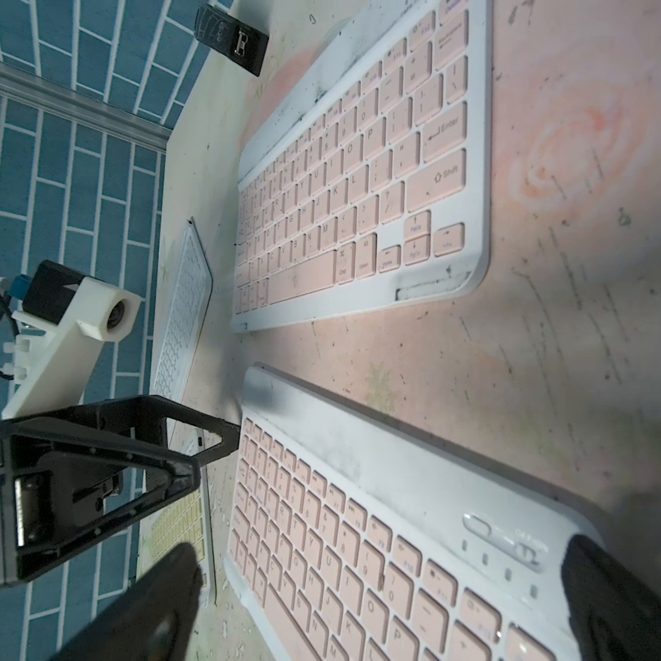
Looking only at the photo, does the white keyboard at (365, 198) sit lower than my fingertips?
no
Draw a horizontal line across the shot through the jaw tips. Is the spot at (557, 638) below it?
yes
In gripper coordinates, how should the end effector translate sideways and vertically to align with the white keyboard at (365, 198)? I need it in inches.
0.2 in to the left, 2.6 in up
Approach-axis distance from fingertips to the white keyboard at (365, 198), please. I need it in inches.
5.2 in
